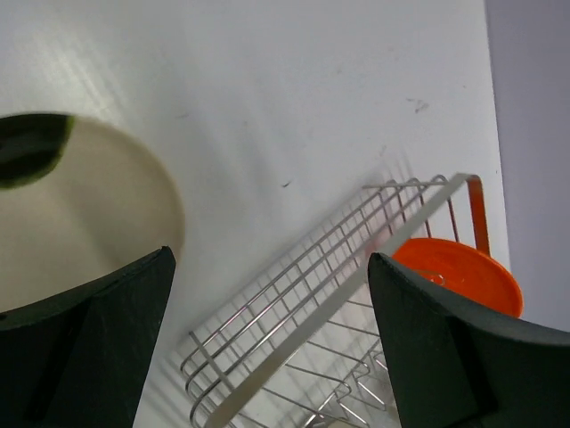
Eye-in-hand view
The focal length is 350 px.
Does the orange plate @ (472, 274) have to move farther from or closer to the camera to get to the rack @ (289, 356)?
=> Closer
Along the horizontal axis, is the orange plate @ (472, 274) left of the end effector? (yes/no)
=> No
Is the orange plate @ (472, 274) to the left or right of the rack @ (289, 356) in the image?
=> Right
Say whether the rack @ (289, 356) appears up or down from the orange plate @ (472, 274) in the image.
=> Down
